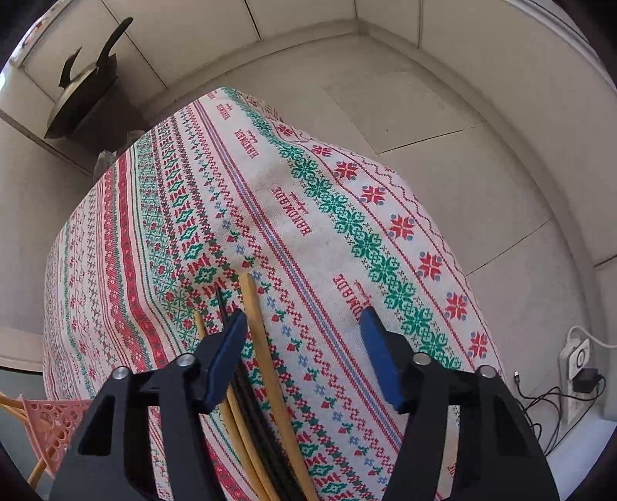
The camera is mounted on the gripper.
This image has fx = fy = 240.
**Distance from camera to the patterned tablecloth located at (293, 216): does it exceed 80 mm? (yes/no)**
Yes.

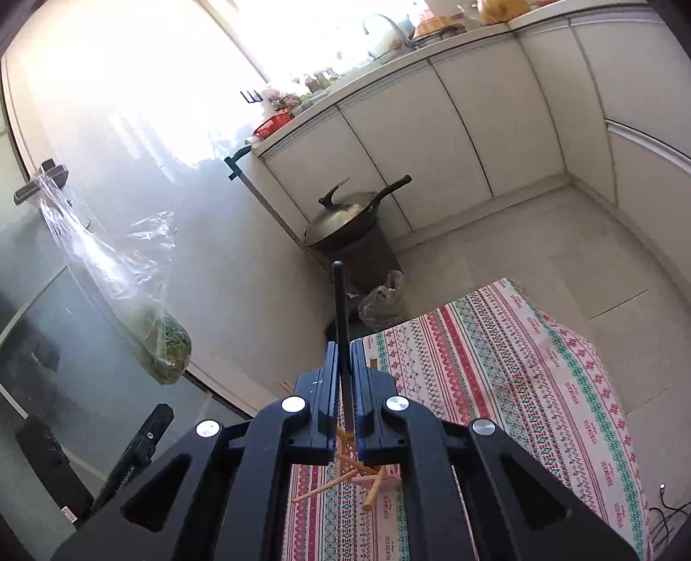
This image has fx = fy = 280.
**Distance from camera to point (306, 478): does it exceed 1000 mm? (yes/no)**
No.

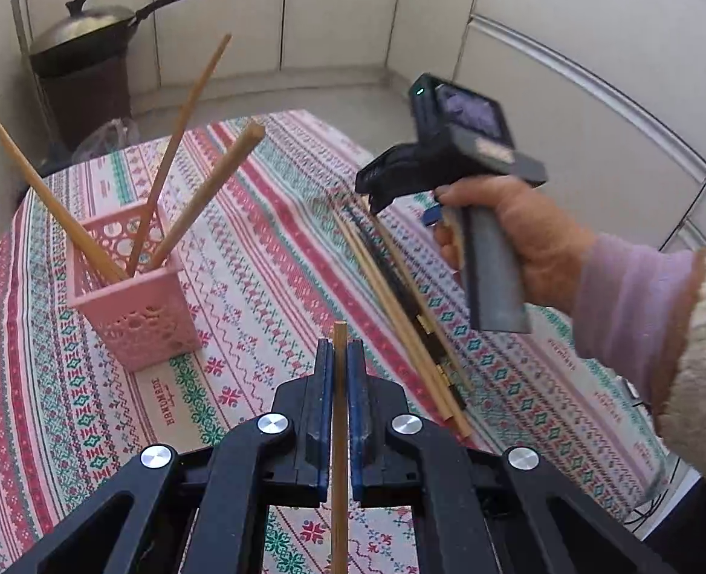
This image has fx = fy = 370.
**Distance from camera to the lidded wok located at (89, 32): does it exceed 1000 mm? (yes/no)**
No.

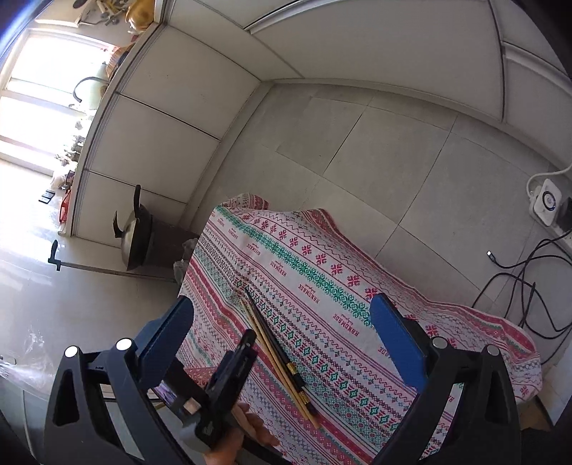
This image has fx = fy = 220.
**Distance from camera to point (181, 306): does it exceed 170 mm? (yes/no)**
No.

